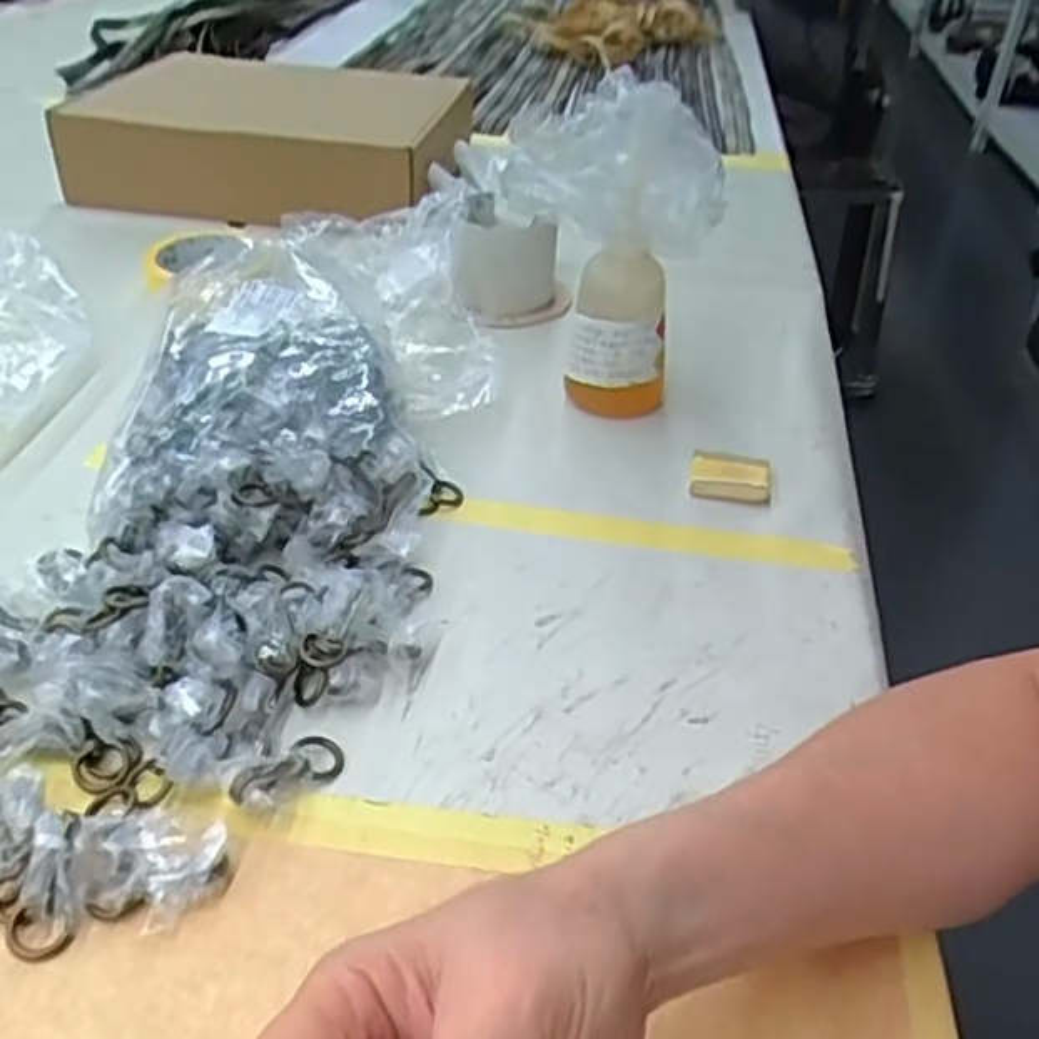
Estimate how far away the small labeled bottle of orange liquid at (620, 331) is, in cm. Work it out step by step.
Endpoints: (616, 245), (611, 419)
Real size: about 11.0 cm
Size in the image = sqrt((616 - 611)^2 + (419 - 245)^2) = 174 px
Focal length: about 990 px
Distance from the camera = focal length * real size / size in the image = 990 * 11.0 / 174 = 62.6 cm
